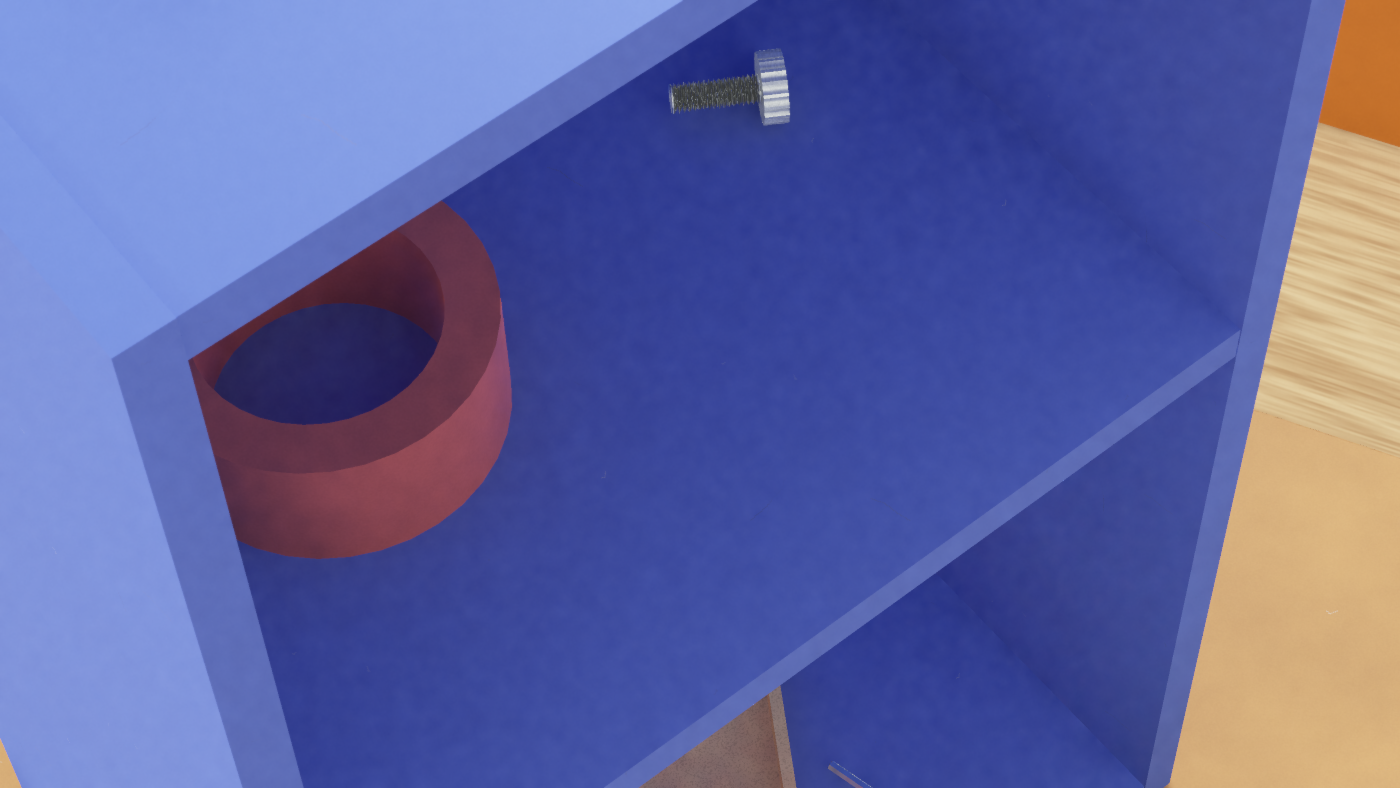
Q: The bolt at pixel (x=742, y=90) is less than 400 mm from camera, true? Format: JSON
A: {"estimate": false}
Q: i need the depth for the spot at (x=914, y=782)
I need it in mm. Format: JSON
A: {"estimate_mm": 1277}
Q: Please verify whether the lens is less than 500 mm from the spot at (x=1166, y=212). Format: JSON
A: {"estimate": false}
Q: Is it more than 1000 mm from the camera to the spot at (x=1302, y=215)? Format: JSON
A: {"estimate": true}
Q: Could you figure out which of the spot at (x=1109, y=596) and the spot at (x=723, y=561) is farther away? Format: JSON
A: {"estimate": "spot at (x=1109, y=596)"}
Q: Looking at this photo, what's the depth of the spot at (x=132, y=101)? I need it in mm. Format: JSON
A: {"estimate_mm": 664}
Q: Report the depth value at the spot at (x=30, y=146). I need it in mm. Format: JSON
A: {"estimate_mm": 658}
